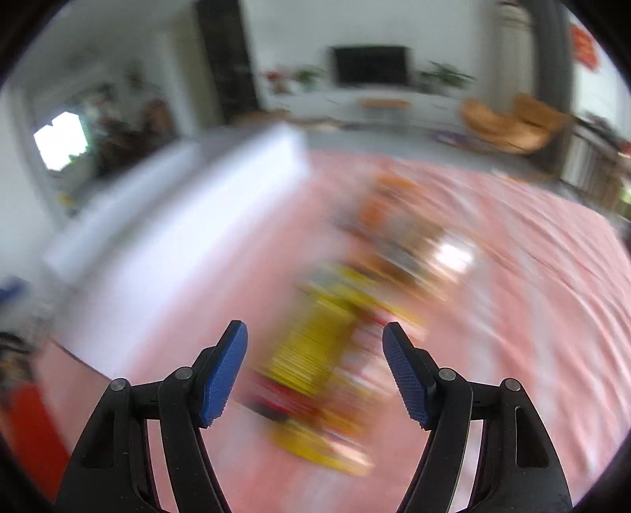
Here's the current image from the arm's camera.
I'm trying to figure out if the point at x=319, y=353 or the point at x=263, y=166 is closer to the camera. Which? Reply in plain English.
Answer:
Looks like the point at x=319, y=353.
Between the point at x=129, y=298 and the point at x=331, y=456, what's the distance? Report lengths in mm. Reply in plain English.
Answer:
It comes to 251 mm.
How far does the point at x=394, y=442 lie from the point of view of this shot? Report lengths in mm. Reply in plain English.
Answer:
Approximately 123 mm.
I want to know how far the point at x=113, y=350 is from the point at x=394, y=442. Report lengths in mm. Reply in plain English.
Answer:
Just about 292 mm.
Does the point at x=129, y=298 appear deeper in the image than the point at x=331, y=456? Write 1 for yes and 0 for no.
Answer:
1
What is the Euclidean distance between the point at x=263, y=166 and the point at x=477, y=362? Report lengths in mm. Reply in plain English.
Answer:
roughly 390 mm
